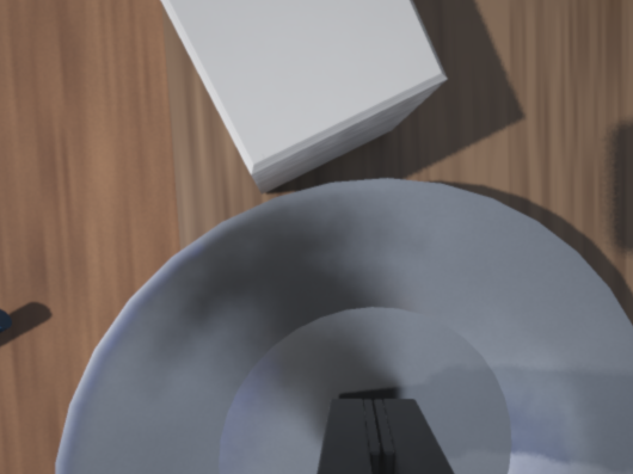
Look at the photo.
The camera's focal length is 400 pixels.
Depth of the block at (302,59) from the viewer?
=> 71 mm.
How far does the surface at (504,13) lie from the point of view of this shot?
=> 115 mm.
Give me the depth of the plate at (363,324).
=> 109 mm.
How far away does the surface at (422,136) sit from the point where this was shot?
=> 113 mm.
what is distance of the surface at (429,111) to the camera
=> 114 mm.
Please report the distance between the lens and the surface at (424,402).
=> 110 mm.
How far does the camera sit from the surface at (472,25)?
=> 114 mm.
